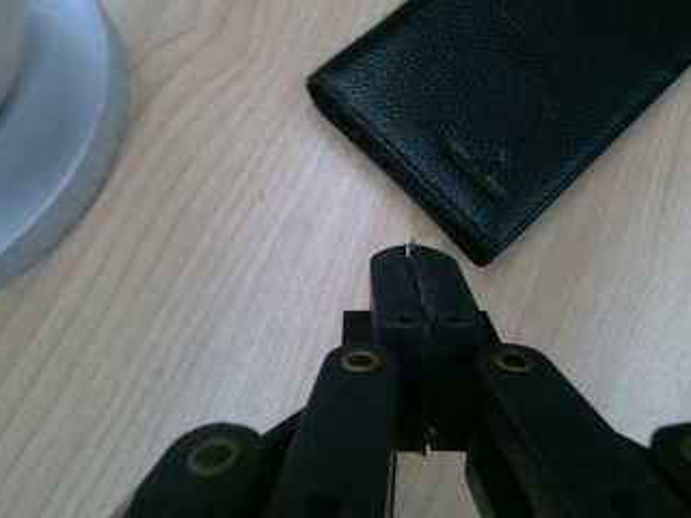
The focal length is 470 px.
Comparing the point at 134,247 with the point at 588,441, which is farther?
the point at 134,247

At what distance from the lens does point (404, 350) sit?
0.08m

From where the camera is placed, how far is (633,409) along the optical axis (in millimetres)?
154

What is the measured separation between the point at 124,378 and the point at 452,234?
0.398ft

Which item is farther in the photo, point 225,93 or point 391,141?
point 225,93

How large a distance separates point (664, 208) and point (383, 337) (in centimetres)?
15.0

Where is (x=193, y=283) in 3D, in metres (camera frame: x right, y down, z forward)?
(-0.053, 0.009, 0.165)

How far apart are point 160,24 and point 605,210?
0.19 m

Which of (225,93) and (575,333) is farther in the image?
(225,93)

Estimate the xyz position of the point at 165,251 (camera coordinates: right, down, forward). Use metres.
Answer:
(-0.064, -0.003, 0.168)

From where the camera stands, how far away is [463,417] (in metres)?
0.08

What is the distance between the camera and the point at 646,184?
17.5cm

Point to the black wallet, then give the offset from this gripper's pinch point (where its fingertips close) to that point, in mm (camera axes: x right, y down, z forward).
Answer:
(540,96), offset (58, -67, 54)

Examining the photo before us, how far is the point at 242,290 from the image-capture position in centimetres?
16.4

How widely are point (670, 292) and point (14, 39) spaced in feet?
0.75

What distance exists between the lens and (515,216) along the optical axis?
0.514ft

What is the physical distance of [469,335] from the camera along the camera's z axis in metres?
0.08

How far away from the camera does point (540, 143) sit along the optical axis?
0.16 m
